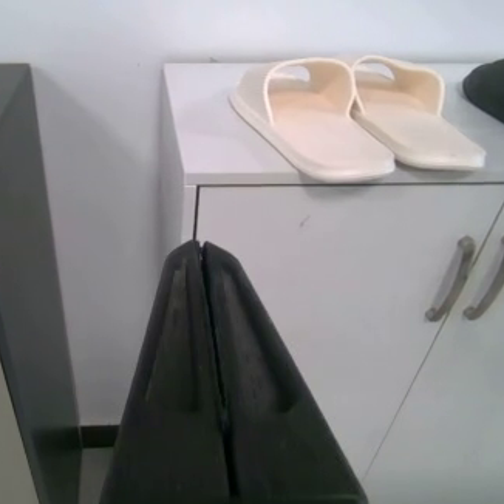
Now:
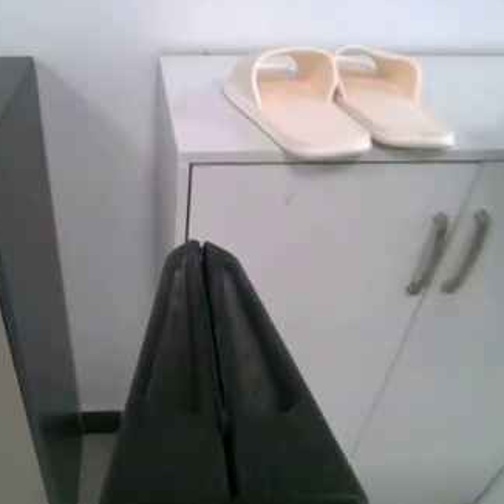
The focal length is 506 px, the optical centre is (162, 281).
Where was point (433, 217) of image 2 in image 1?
[458, 240]
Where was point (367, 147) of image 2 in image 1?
[390, 170]
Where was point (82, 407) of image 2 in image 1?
[81, 421]
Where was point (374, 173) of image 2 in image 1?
[396, 195]
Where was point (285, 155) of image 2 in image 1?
[300, 177]
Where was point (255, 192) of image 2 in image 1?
[268, 216]
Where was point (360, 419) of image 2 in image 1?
[373, 446]
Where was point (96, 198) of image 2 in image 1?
[96, 210]
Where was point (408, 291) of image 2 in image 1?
[428, 317]
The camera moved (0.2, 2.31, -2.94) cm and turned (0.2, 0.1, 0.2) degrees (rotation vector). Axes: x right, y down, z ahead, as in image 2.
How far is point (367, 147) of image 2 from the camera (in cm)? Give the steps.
Match in image 1: (390, 170)
Lens distortion: small
Without the rotation = (390, 170) rotated by (-0.2, -0.1, -0.2) degrees = (388, 171)
Disparity in y = 171 - 147 = 24 px
Pixels from centre = 171 - 281 = -110 px
Depth = (focal length * move down - pixels from centre * move ahead) / disparity = (506 * 2.31 - (-110) * (-2.94)) / 24 = (1168.86 - 323.4) / 24 = 845.46 / 24 = 35.2 cm
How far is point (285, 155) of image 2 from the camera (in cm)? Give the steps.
Match in image 1: (300, 177)
Lens distortion: small
Without the rotation = (300, 177) rotated by (-0.2, -0.1, -0.2) degrees = (299, 178)
Disparity in y = 178 - 155 = 23 px
Pixels from centre = 178 - 281 = -103 px
Depth = (focal length * move down - pixels from centre * move ahead) / disparity = (506 * 2.31 - (-103) * (-2.94)) / 23 = (1168.86 - 302.82) / 23 = 866.04 / 23 = 37.7 cm
